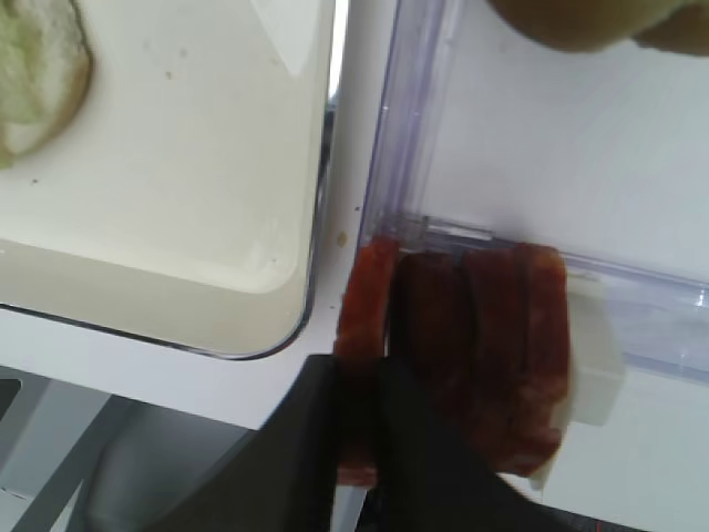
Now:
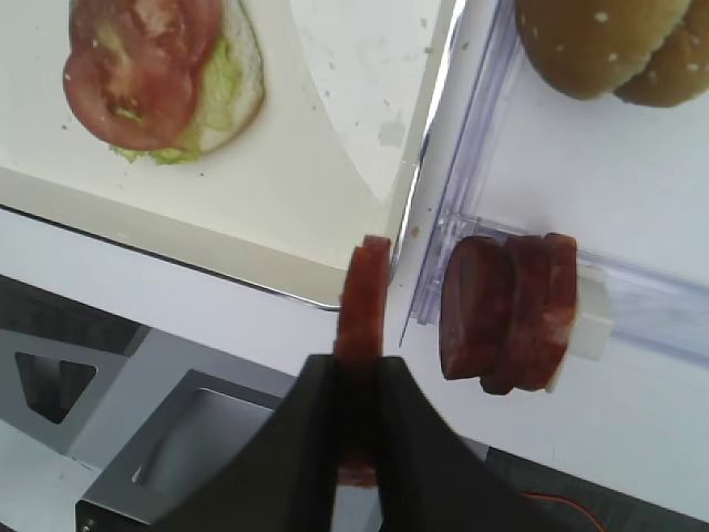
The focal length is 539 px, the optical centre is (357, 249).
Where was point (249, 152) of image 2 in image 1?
[92, 145]
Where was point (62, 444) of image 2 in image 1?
out of view
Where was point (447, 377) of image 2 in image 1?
hidden
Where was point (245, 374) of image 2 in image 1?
hidden
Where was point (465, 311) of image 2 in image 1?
hidden
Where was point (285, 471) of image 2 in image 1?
on the gripper
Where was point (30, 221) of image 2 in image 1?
out of view
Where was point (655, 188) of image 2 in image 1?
[672, 161]
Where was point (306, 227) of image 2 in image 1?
[192, 243]
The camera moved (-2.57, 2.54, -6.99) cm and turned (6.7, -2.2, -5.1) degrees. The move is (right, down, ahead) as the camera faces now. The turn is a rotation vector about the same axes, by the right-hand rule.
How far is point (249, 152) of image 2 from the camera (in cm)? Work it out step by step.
Same point in image 1: (92, 145)
Lens distortion: small
Corrected for the turn = (92, 145) rotated by (-6.7, 2.2, 5.1) degrees = (129, 189)
Parallax in x = 129 − 249 = -120 px
Pixels from centre = 129 − 357 = -228 px
Depth = (focal length × move right − pixels from centre × move ahead) / parallax = (539 × (-2.57) − (-228) × (-6.99)) / (-120) = (-1385.23 − 1593.72) / (-120) = -2978.95 / (-120) = 24.8 cm
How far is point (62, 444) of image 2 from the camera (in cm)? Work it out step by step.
Same point in image 1: out of view, so can't triangulate
Depth by eye ≈ 46.1 cm
